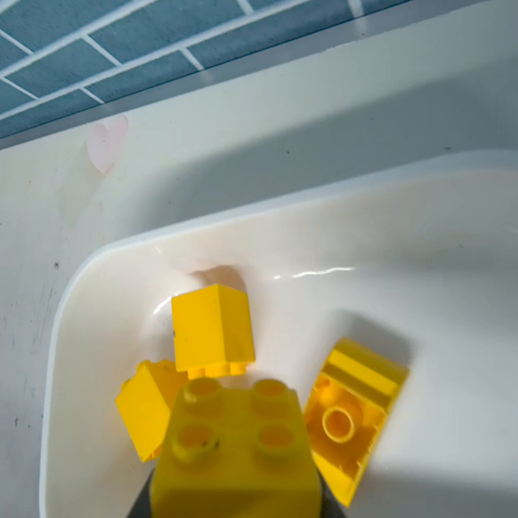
Prompt: left or right for the white container @ (x=64, y=330)
Response: That's left.

Prompt: To aim straight at the yellow lego @ (x=236, y=440), how far up or down in the gripper's frame should the gripper travel, in cm?
Response: Target offset 2.4 centimetres up.

Prompt: How much does the wrist need to advance for the fingertips to be even with the white container @ (x=64, y=330), in cm?
Response: 10.1 centimetres ahead.

